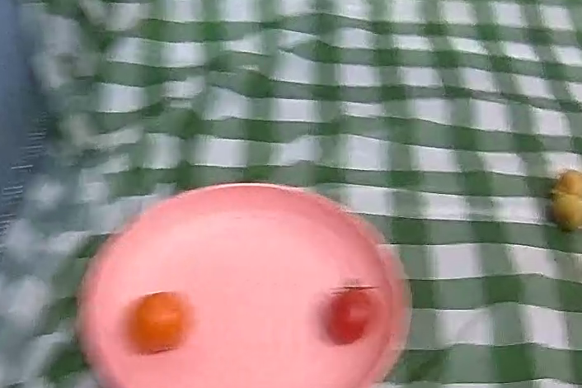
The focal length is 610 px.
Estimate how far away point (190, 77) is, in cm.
56.9
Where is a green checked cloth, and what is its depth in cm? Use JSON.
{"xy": [390, 29], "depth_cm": 60.4}
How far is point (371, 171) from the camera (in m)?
0.481
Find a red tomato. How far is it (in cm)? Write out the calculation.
Position in the image: (350, 315)
Edge pixels: (354, 285), (354, 343)
Apparent size = 343 - 285 = 58 px
Real size: about 3.5 cm
Depth = focal length * real size / apparent size = 610 * 3.5 / 58 = 36.8 cm
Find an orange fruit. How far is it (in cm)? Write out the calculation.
Position in the image: (159, 322)
Edge pixels: (127, 323), (190, 323)
Apparent size = 190 - 127 = 63 px
Real size: about 3.8 cm
Depth = focal length * real size / apparent size = 610 * 3.8 / 63 = 36.8 cm
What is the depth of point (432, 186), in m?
0.464
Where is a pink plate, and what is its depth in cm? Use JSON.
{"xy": [250, 243], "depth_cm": 42.8}
